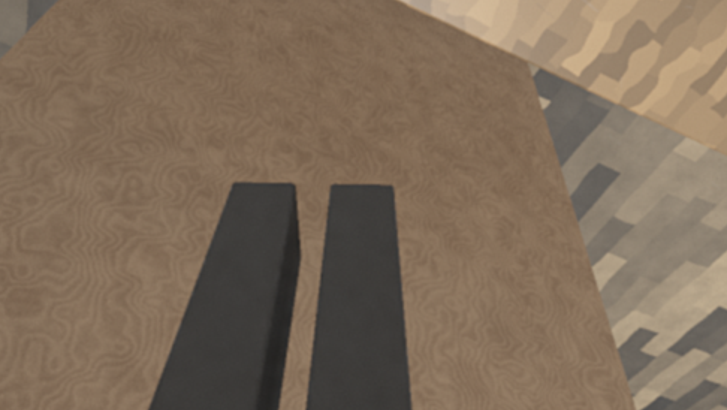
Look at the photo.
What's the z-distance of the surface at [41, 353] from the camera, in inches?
roughly 17.7in
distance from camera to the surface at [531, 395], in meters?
roughly 0.618m
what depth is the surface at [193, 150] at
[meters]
roughly 0.655m
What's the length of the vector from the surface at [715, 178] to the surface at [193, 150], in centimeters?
roughly 115.9cm
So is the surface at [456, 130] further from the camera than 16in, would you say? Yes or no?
yes
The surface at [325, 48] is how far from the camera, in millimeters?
roughly 917mm
